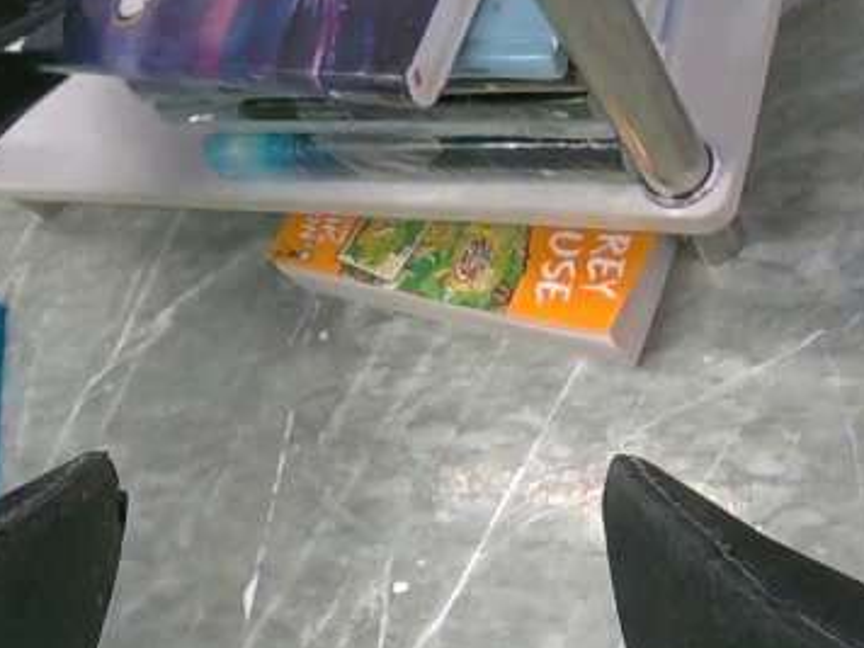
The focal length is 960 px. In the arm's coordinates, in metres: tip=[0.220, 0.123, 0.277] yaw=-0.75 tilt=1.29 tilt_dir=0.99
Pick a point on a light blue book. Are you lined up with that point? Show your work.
Light blue book: pixel (510, 40)
Where the gripper would land, going straight down: (747, 627)
Offset right in the image ≈ -0.017 m
Offset up in the image ≈ 0.169 m
Image right, in the arm's axes = (cos(yaw), sin(yaw)) = (cos(-0.75), sin(-0.75)) = (0.732, -0.682)
Image up, in the arm's axes = (-sin(yaw), cos(yaw)) = (0.682, 0.732)
Move = offset right × image right + offset up × image up = -0.017 × (0.732, -0.682) + 0.169 × (0.682, 0.732) = (0.103, 0.135) m
Goal = tip + move = (0.220, 0.123) + (0.103, 0.135) = (0.323, 0.258) m
Length of the move = √(0.103² + 0.135²) = 0.170 m
Lined up (within 0.02 m)? 0.170 ≥ 0.02, so no
